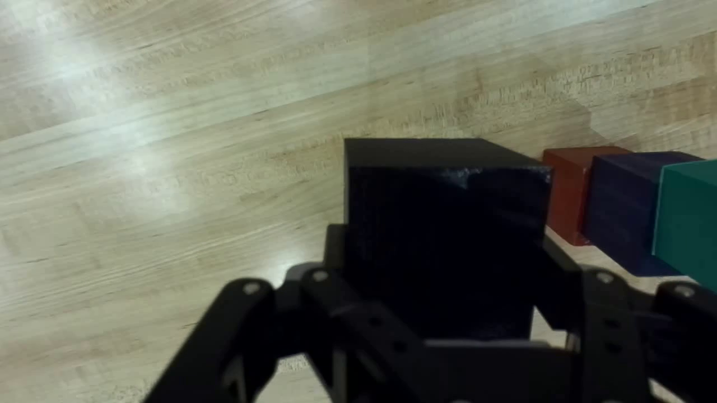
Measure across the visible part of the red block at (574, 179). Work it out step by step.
Physical span: about 6.1 cm
Edges: (552, 229), (589, 146)
Span in the image = sqrt((589 - 552)^2 + (229 - 146)^2) = 91 px
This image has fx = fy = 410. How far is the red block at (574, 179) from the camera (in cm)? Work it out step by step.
Depth = focal length * physical span / span in the image = 410 * 6.1 / 91 = 27.5 cm
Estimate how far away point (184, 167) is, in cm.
28.3
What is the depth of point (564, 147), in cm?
28.2
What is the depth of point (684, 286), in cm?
11.3
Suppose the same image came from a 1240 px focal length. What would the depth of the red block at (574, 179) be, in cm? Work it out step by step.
Depth = focal length * physical span / span in the image = 1240 * 6.1 / 91 = 83.1 cm
